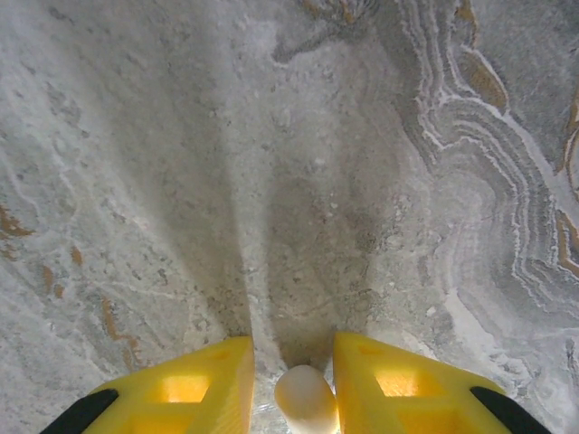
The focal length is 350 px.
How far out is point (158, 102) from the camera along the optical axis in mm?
70

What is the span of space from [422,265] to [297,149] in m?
0.043

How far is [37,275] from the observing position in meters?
0.081

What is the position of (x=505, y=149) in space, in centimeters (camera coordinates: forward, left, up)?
(7.9, -4.8, 1.5)

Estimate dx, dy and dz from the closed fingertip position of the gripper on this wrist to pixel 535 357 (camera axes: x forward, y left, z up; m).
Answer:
(0.009, -0.071, -0.006)

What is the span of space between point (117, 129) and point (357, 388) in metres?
0.069

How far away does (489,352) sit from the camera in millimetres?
101

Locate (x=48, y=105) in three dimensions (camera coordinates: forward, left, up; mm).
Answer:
(68, 47, 22)

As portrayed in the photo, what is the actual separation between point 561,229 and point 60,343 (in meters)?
0.129

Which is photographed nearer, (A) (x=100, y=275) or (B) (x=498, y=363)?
(A) (x=100, y=275)

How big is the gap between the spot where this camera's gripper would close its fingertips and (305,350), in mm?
3

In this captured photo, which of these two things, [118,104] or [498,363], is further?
[498,363]

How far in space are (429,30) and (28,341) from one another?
4.58 inches

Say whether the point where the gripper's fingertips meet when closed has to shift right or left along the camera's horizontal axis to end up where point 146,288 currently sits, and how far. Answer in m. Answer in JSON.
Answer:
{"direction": "left", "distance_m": 0.036}

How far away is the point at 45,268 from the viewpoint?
81 mm

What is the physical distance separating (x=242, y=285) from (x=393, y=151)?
0.047 meters

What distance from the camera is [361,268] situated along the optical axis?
87mm

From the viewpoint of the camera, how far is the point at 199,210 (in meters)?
0.079

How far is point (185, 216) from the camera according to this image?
0.079 m

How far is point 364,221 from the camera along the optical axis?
0.271 ft

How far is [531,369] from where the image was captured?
0.104m

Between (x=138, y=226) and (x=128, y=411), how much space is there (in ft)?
0.123

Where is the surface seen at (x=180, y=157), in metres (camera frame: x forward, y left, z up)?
(0.074, 0.023, 0.013)
